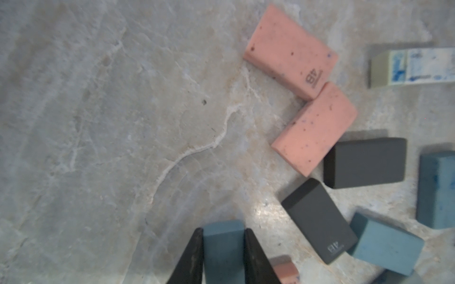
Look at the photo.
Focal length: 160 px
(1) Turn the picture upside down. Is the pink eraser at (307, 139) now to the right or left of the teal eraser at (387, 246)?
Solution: Right.
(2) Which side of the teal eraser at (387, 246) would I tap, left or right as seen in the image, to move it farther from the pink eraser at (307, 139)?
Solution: Left.
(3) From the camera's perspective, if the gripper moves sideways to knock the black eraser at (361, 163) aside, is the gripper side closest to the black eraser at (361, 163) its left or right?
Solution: Right.
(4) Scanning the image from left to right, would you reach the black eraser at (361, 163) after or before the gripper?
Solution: After.
